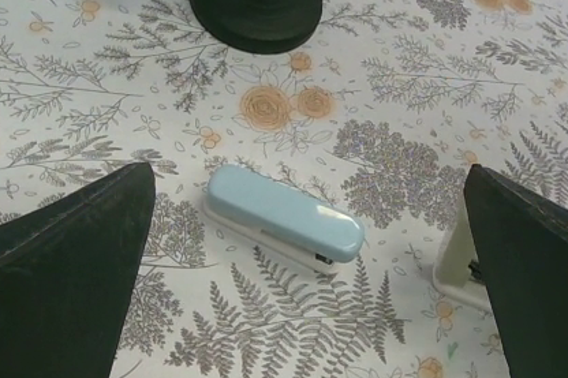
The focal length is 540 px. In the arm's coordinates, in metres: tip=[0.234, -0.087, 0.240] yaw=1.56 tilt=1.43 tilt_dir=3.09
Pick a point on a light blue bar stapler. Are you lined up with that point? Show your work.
Light blue bar stapler: at (279, 217)
Going straight down, the gripper lands at: (195, 320)
Offset right in the image ~ 0.038 m
Offset up in the image ~ 0.055 m
Image right, in the arm's axes = (cos(yaw), sin(yaw)) = (cos(1.56), sin(1.56)) = (0.011, 1.000)
Image up, in the arm's axes = (-sin(yaw), cos(yaw)) = (-1.000, 0.011)
Move = offset right * image right + offset up * image up = 0.038 * (0.011, 1.000) + 0.055 * (-1.000, 0.011) = (-0.055, 0.039) m
New position = tip + move = (0.234, -0.087) + (-0.055, 0.039) = (0.179, -0.048) m
Length of the move = sqrt((-0.055)**2 + 0.039**2) = 0.067 m
Lined up (within 0.02 m)? 0.067 >= 0.02, so no
